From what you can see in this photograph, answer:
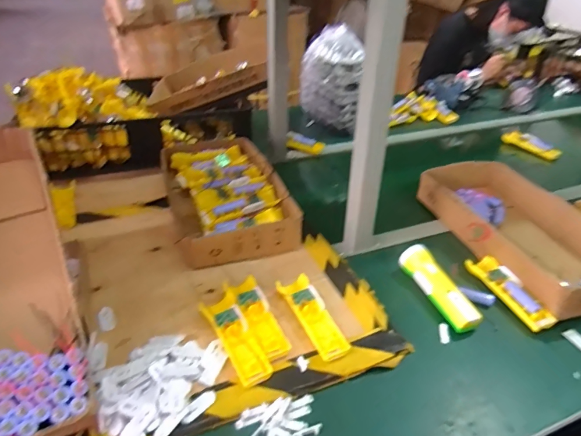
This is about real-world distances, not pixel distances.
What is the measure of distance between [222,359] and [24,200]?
0.38 m

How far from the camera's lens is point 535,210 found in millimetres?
928

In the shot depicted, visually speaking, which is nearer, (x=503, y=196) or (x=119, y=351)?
(x=119, y=351)

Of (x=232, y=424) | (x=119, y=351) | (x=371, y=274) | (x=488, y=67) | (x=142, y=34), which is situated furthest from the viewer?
(x=142, y=34)

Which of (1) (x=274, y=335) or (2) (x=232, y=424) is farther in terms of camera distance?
(1) (x=274, y=335)

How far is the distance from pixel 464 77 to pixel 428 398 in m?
1.28

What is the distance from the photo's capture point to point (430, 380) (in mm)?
574

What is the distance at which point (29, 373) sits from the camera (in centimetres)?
46.1

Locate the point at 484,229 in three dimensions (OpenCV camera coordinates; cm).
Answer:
(37.0, 2.3, 78.3)

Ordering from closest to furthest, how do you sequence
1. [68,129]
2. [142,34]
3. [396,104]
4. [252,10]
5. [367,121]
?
[367,121] < [68,129] < [396,104] < [142,34] < [252,10]

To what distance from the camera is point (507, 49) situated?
6.785ft

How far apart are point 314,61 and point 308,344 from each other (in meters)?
0.96

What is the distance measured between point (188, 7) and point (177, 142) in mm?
1684

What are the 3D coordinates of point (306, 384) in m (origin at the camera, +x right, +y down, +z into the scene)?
(0.022, 0.228, 0.560)

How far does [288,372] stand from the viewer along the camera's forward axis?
0.57 metres

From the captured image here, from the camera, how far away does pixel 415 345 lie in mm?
621

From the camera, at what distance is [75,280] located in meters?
0.70

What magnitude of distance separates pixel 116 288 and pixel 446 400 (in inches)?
21.33

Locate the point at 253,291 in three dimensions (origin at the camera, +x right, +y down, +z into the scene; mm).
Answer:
(-60, 119, 667)

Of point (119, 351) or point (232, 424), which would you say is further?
point (119, 351)

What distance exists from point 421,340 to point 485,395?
110 millimetres

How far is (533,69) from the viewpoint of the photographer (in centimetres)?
203.1

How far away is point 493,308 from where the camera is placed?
68.9 cm
